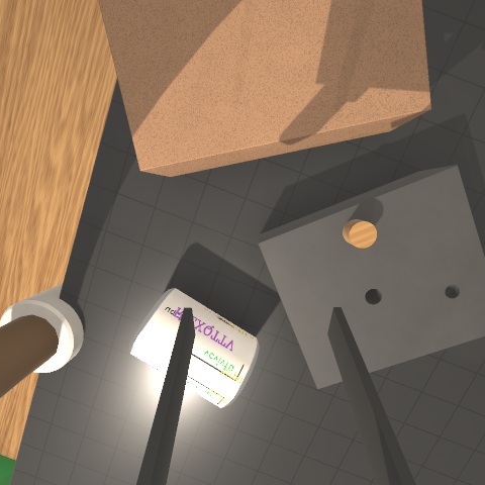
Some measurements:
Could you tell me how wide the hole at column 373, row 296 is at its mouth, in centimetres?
1.5 centimetres
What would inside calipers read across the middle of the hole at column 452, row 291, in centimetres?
1.2 centimetres
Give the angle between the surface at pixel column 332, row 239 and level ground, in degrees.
0°
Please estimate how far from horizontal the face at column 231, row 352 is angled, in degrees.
49°
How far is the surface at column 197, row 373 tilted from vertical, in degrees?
90°
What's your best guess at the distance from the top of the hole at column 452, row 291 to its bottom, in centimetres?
0.9 centimetres
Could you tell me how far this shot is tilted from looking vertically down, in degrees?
11°
